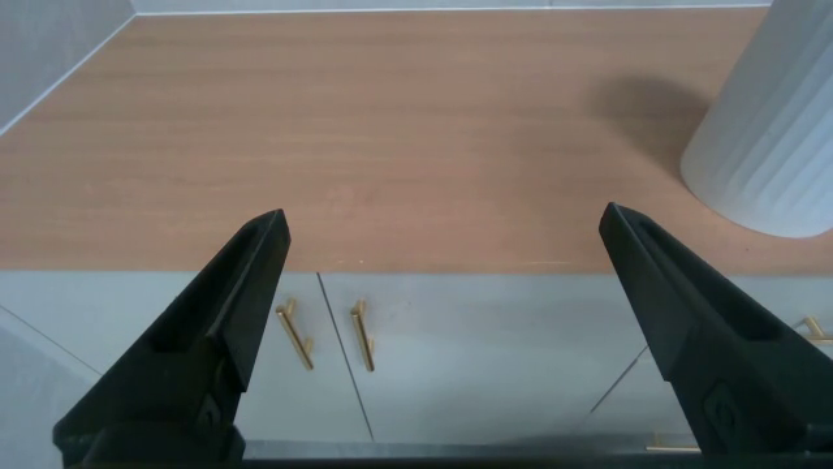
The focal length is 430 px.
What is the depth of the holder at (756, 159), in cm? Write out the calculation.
Real size ≈ 18.8 cm
Endpoints: (756, 31), (756, 229)
Apparent size = 229 - 31 = 198 px
Distance from the camera = focal length × real size / apparent size = 430 × 18.8 / 198 = 40.8 cm
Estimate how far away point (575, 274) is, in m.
0.410
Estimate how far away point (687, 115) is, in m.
0.575
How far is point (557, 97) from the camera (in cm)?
60.3
